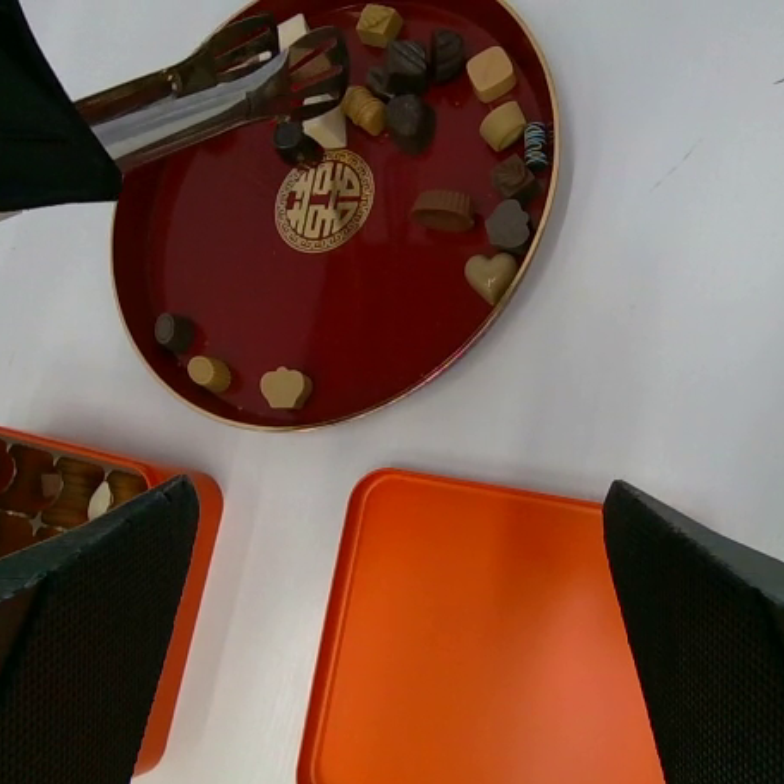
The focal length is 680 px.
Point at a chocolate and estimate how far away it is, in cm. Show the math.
Location: (410, 119)
Endpoints: (410, 95), (410, 153)
Apparent span = 153 - 95 = 58 px
Actual span ≈ 3.2 cm
Distance = focal length * actual span / apparent span = 680 * 3.2 / 58 = 37.5 cm
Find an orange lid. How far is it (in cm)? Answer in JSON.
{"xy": [478, 697], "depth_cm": 33.4}
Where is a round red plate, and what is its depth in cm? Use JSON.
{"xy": [370, 313], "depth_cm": 39.3}
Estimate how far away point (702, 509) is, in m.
0.312
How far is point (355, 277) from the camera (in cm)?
40.2
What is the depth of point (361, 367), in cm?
38.9
